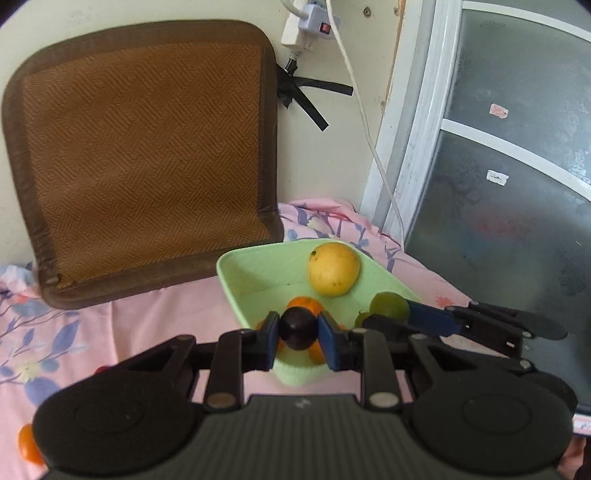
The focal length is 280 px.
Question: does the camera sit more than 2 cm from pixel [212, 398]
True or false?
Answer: true

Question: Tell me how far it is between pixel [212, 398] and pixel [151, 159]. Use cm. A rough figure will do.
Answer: about 33 cm

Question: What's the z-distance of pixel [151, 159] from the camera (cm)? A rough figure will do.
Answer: about 30 cm

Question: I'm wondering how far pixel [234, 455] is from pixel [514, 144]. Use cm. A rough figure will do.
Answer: about 52 cm

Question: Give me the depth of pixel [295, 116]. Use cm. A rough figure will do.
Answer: about 41 cm

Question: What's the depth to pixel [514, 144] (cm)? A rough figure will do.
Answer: about 33 cm

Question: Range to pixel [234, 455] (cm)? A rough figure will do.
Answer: about 4 cm

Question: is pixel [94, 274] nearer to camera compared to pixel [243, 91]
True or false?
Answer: true

